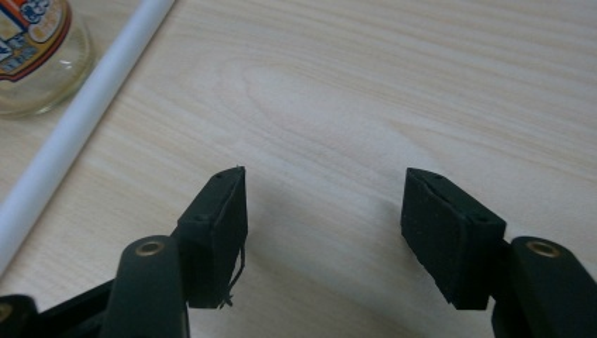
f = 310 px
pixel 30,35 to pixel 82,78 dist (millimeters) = 28
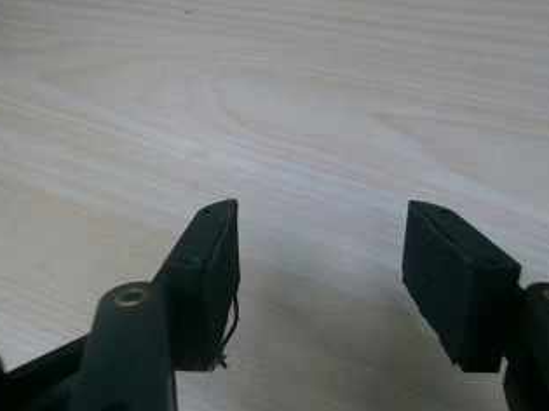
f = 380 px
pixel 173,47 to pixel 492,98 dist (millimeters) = 141
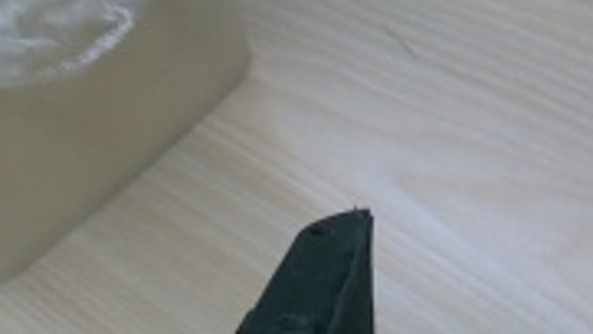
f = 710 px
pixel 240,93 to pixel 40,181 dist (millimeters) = 78
